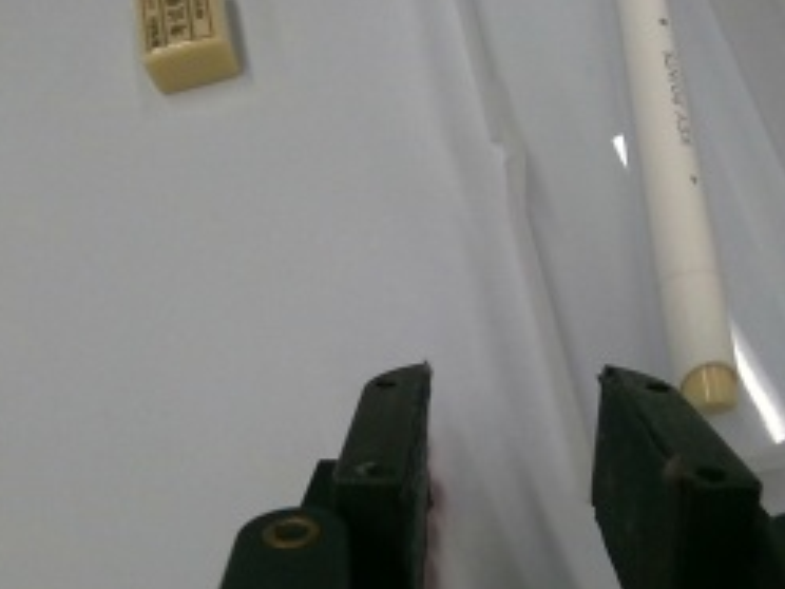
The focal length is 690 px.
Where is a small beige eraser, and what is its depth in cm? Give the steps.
Location: (191, 61)
Edges: (141, 44), (228, 29)
Apparent size = sqrt((228 - 141)^2 + (44 - 29)^2) = 88 px
Physical size: about 2.3 cm
Distance from the camera = focal length * physical size / apparent size = 690 * 2.3 / 88 = 18.0 cm
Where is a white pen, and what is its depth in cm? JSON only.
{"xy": [666, 156], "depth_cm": 15.6}
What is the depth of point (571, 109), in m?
0.177
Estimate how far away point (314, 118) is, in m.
0.182
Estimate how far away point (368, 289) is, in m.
0.162
